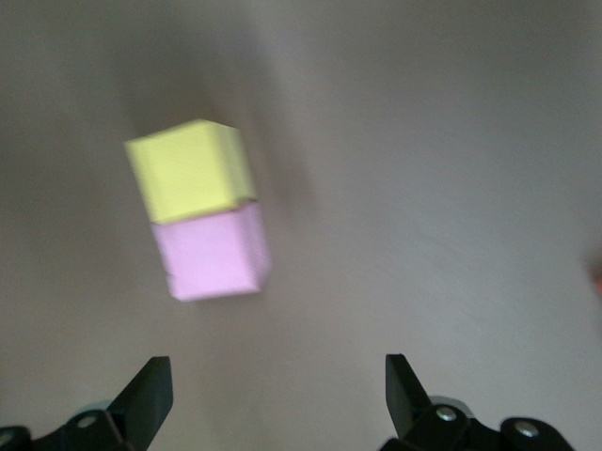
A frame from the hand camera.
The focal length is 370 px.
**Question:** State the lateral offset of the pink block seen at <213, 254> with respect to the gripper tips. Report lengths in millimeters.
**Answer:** left by 52 millimeters

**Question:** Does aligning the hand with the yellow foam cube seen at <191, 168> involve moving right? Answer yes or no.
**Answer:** no

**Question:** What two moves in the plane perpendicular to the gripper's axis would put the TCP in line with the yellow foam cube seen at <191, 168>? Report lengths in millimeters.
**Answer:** left by 63 millimeters, up by 89 millimeters

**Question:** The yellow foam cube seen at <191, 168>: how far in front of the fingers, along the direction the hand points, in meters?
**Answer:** about 0.090 meters

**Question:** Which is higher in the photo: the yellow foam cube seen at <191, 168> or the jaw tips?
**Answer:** the yellow foam cube seen at <191, 168>

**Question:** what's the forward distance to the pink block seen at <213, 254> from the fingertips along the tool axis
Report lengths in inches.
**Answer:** about 4.0 inches

